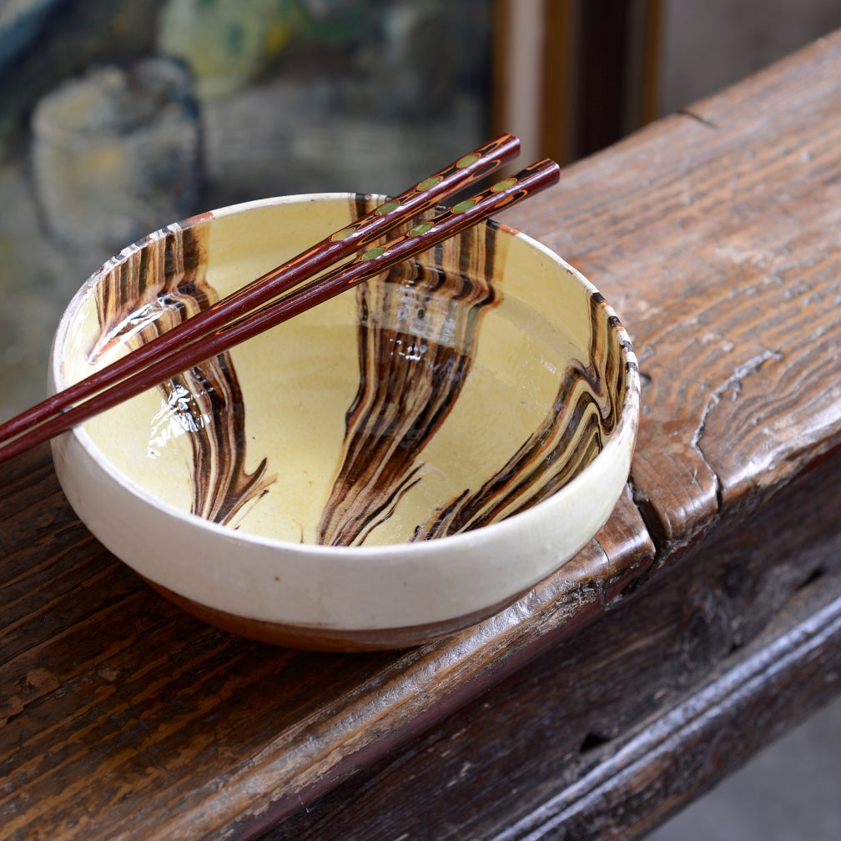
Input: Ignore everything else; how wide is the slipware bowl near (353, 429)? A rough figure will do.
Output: 17 cm wide.
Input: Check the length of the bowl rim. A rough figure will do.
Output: It measures roughly 14 cm.
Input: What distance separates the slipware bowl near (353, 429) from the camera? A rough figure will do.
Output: That's 55 cm.
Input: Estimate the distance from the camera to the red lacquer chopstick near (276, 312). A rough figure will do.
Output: Maybe 49 cm.
